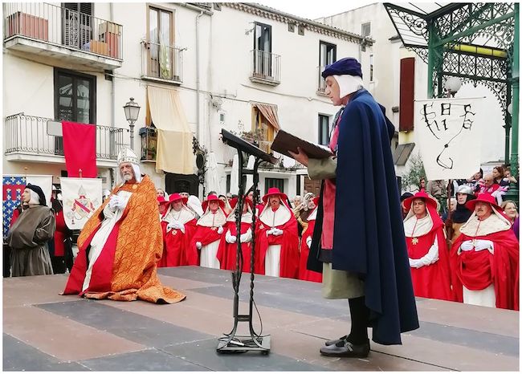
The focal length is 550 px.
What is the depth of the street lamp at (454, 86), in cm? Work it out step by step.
Edge pixels: (453, 76), (453, 97)
Physical span ≈ 33.6 cm
Span in the image = 97 - 76 = 21 px
Depth = focal length * physical span / span in the image = 550 * 33.6 / 21 = 880.0 cm
